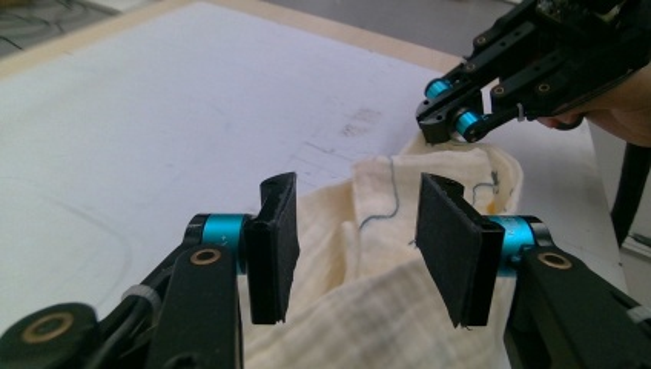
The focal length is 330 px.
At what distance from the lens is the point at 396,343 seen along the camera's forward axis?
5.72 inches

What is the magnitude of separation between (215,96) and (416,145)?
0.188 m

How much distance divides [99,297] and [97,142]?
129mm

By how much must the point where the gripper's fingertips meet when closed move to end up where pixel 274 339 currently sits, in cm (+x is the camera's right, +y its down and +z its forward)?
(-3.3, 6.1, 3.3)

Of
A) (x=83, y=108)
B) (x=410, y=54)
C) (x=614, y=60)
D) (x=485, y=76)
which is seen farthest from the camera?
(x=410, y=54)

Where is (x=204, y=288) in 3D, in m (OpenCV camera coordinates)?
(-0.022, 0.019, 0.060)

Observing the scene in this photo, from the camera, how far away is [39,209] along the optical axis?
7.95 inches

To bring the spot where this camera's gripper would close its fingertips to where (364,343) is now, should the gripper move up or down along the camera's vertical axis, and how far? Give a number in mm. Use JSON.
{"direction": "down", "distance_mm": 62}

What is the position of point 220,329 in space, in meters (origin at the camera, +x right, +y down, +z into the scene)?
(-0.016, 0.023, 0.052)

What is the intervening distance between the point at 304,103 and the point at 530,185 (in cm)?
20.6

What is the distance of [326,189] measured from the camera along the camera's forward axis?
217 millimetres

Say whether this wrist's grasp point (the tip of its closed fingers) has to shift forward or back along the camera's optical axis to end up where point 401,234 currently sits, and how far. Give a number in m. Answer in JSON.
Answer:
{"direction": "forward", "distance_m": 0.077}

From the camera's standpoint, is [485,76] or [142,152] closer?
[485,76]

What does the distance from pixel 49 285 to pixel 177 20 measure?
0.344 meters

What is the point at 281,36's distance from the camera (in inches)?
15.97

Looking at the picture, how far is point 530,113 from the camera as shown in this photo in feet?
0.628

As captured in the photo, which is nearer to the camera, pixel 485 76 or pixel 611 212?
pixel 485 76

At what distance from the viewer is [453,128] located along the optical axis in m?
0.211

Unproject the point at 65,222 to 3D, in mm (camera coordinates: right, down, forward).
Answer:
(-156, 23, 198)

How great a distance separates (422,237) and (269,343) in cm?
8.7

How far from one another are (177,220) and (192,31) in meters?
0.278

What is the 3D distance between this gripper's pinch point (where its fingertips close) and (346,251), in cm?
7.7

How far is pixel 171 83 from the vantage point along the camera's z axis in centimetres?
31.0

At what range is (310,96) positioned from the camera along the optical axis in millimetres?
322

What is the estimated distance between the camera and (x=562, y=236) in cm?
23.6

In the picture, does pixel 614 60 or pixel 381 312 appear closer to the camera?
pixel 381 312

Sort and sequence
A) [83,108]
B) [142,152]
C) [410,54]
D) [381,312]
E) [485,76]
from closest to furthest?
[381,312], [485,76], [142,152], [83,108], [410,54]
